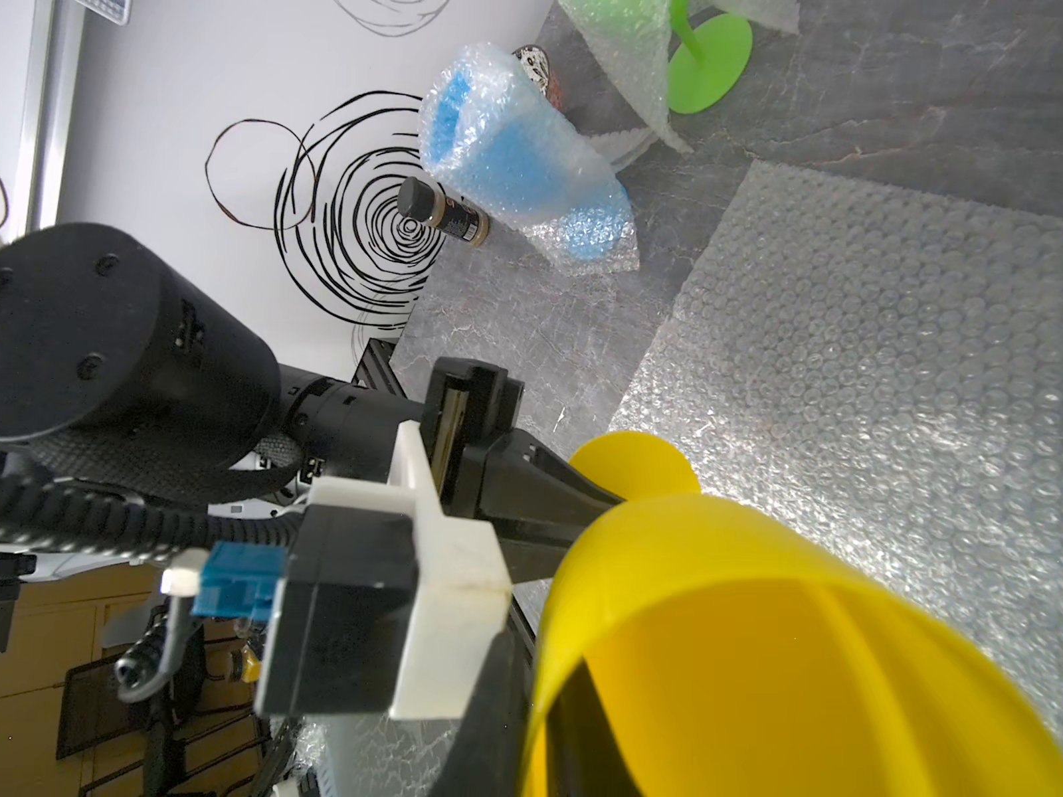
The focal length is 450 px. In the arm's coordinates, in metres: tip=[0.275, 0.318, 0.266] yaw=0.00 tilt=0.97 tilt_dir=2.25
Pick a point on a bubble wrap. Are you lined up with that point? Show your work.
Bubble wrap: at (501, 147)
Where the gripper would land if lowered straight down: (811, 561)
Gap right in the image: about -0.118 m
Gap up in the image: about 0.246 m
Image right, in the arm's axes = (cos(yaw), sin(yaw)) = (cos(0.00), sin(0.00)) = (1.000, 0.000)
Image up, in the arm's axes = (-sin(yaw), cos(yaw)) = (0.000, 1.000)
Move = gap right * image right + gap up * image up = -0.118 * (1.000, 0.000) + 0.246 * (0.000, 1.000) = (-0.118, 0.246) m
Goal = tip + move = (0.275, 0.318) + (-0.118, 0.246) = (0.157, 0.564) m
Distance to move = sqrt((-0.118)^2 + 0.246^2) = 0.273 m
Lined up (within 0.02 m)? 0.273 >= 0.02, so no
